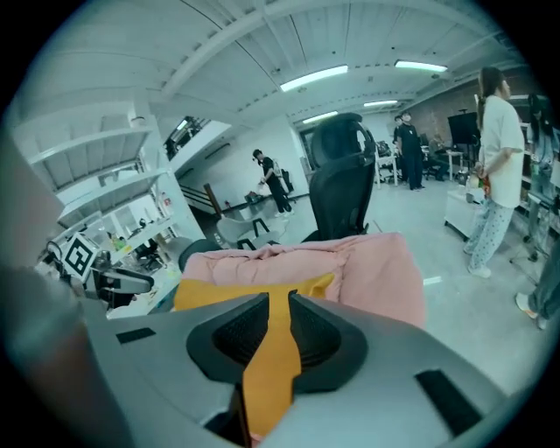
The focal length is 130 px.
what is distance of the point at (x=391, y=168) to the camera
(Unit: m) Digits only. 3.02
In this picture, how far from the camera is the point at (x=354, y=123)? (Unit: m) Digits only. 0.35
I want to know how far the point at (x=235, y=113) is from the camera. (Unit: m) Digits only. 2.50
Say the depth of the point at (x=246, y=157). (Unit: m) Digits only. 3.98
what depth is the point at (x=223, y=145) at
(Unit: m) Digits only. 3.86
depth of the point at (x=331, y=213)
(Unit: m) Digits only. 0.43
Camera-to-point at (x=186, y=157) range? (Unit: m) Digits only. 3.39
